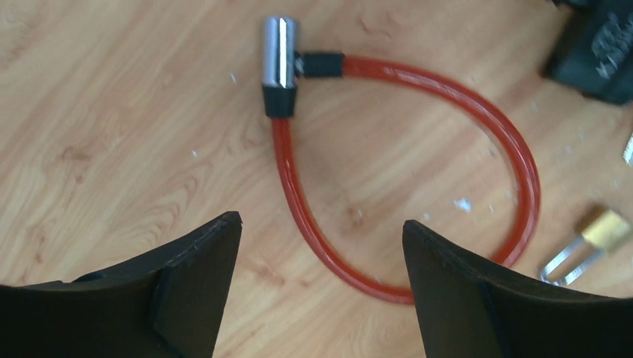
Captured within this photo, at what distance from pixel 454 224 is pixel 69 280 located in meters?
0.344

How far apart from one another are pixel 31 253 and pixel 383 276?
314mm

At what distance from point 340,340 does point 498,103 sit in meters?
0.237

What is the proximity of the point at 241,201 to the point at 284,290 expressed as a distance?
0.088 meters

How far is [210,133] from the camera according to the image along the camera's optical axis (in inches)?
9.41

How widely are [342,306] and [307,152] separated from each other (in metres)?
0.140

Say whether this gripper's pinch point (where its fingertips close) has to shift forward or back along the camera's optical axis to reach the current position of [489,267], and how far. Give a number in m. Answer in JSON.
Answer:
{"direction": "back", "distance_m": 0.059}

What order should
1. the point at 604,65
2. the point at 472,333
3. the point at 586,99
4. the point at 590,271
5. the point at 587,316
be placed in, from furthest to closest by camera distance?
1. the point at 590,271
2. the point at 586,99
3. the point at 604,65
4. the point at 472,333
5. the point at 587,316

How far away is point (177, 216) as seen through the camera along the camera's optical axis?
264 millimetres

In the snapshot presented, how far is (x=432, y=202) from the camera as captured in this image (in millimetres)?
244

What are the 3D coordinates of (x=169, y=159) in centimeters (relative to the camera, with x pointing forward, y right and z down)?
(24.8, -11.9, -1.8)

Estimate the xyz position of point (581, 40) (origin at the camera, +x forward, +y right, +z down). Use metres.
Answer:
(0.180, 0.147, -0.080)

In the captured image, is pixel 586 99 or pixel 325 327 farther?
pixel 325 327

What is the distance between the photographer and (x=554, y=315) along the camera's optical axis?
0.051m

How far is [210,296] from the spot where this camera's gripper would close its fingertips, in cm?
5.8

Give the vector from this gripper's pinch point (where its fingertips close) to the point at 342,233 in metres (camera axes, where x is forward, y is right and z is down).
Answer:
(0.109, 0.017, 0.022)

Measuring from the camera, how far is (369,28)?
208 mm

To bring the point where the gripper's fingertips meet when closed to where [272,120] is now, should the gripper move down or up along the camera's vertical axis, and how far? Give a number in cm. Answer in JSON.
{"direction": "up", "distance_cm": 6.1}

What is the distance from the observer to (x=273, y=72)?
0.655ft

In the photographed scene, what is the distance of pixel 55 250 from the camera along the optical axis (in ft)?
0.933

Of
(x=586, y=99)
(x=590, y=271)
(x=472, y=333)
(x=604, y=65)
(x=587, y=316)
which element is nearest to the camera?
(x=587, y=316)

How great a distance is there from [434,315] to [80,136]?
0.278m

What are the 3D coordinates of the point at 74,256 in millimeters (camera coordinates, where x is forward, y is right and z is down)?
(285, -222, 66)

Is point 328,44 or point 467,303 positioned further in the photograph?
point 328,44

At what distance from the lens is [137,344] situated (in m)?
0.069

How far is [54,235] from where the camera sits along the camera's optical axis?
0.917 ft

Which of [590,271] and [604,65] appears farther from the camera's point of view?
[590,271]
